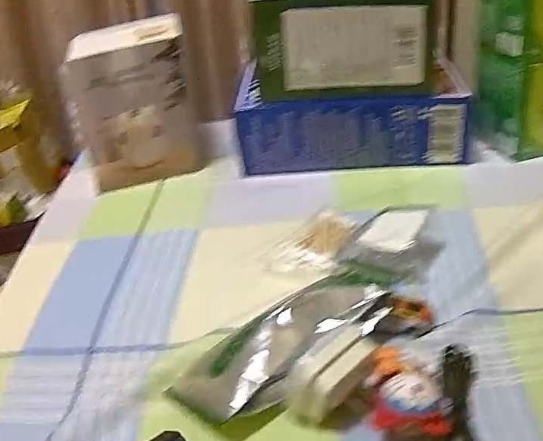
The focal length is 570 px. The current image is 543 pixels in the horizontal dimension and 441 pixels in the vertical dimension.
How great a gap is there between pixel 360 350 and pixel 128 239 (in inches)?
13.16

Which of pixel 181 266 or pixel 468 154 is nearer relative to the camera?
pixel 181 266

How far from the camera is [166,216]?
0.64 metres

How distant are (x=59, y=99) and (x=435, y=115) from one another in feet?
4.54

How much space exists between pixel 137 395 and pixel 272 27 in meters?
0.40

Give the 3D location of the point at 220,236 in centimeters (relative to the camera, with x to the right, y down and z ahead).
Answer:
(-5.4, 1.6, 60.0)

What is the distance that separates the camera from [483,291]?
18.86 inches

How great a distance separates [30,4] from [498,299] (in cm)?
162.0

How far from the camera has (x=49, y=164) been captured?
123.3cm

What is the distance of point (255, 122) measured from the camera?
66.0 cm

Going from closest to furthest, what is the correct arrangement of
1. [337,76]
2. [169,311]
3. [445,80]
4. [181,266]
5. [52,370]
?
[52,370], [169,311], [181,266], [337,76], [445,80]

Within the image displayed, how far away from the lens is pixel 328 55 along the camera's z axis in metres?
0.61

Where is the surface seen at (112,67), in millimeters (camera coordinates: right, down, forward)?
(-188, -179, 629)

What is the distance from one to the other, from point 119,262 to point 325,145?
0.27m

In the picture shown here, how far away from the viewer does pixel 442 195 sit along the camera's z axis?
24.34 inches

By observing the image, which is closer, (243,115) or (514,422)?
(514,422)

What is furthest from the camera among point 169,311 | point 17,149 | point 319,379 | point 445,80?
point 17,149

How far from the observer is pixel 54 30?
5.226ft

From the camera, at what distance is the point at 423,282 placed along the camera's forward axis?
49.9 cm

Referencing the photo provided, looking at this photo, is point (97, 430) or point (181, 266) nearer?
point (97, 430)

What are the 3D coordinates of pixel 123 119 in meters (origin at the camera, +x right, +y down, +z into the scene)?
(-0.180, -0.123, 0.666)

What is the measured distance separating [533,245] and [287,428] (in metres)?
0.32

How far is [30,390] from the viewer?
17.55 inches
